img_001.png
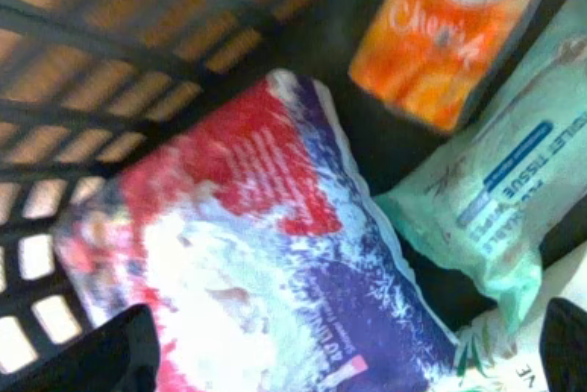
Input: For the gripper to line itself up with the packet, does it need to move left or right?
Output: Right.
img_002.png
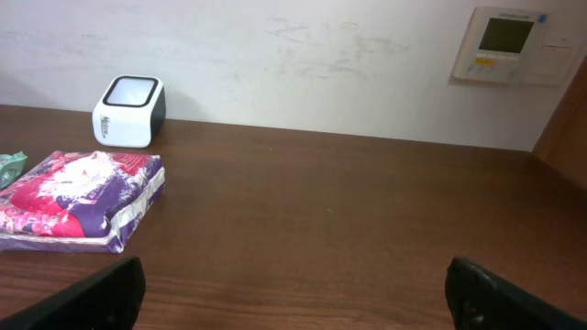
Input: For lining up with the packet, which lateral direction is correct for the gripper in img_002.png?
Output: Left.
